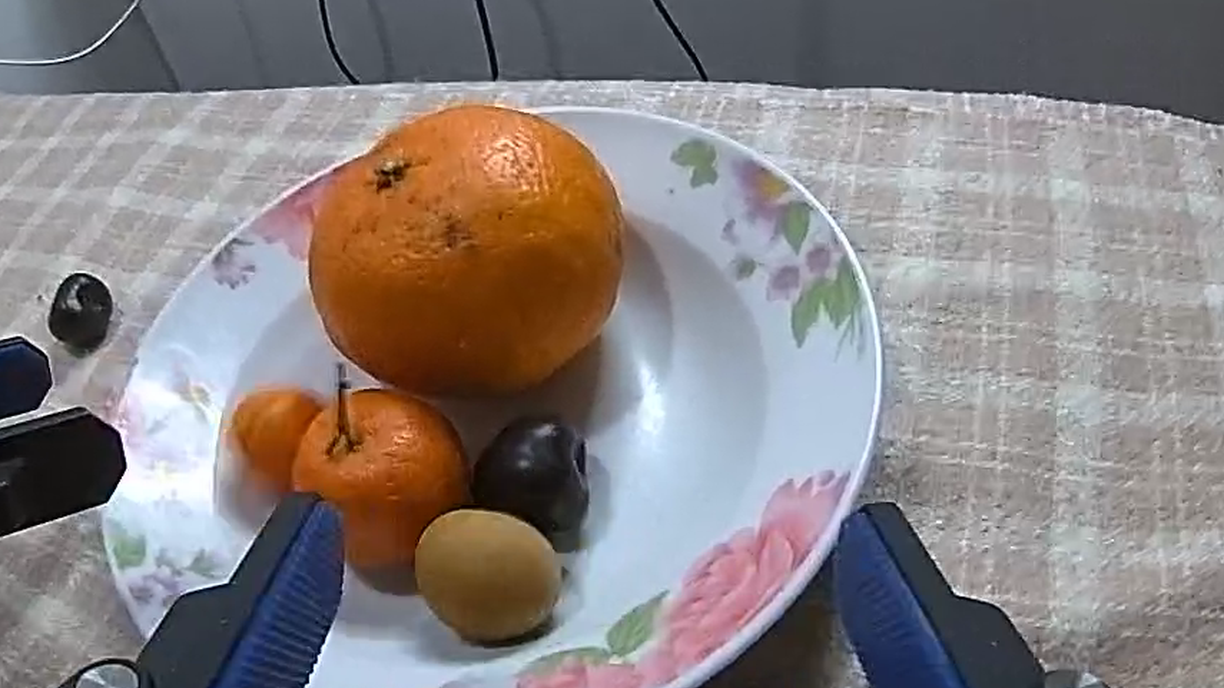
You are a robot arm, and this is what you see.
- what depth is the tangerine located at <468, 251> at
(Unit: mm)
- Approximately 173 millimeters
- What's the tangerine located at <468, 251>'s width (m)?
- Approximately 0.069 meters
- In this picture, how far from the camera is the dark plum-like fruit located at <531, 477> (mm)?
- Approximately 172 millimeters
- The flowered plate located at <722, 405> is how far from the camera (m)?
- Approximately 0.189 meters
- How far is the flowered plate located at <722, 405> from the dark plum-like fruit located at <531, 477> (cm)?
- Approximately 4.5 centimeters
